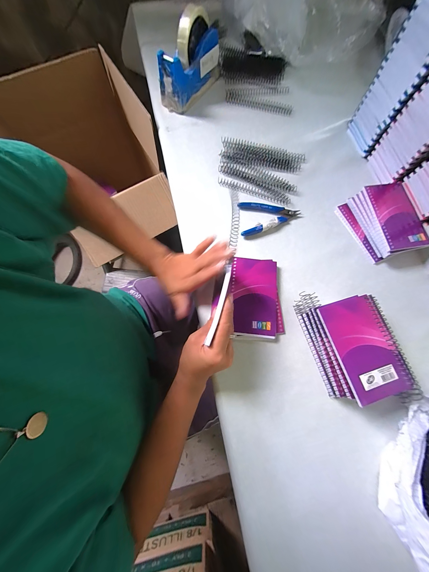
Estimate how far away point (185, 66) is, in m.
0.40
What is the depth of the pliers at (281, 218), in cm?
38.9
